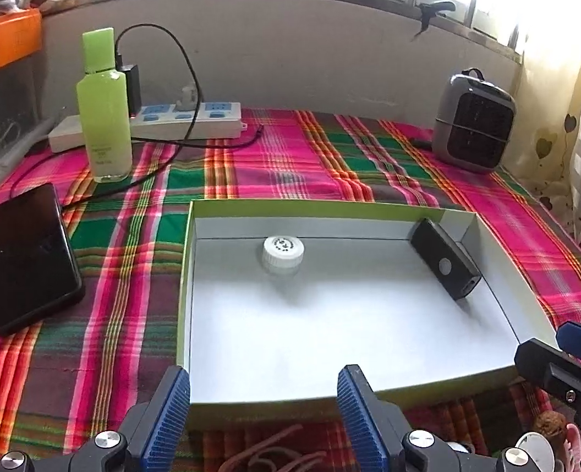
nearer of the spot at pixel <311, 256> and the spot at pixel <170, 23>: the spot at pixel <311, 256>
depth reading for the spot at pixel <303, 442>: 5.7 in
depth at the spot at pixel <162, 208>: 10.8 in
farther of the spot at pixel <504, 380> and the spot at pixel <238, 178>: the spot at pixel <238, 178>
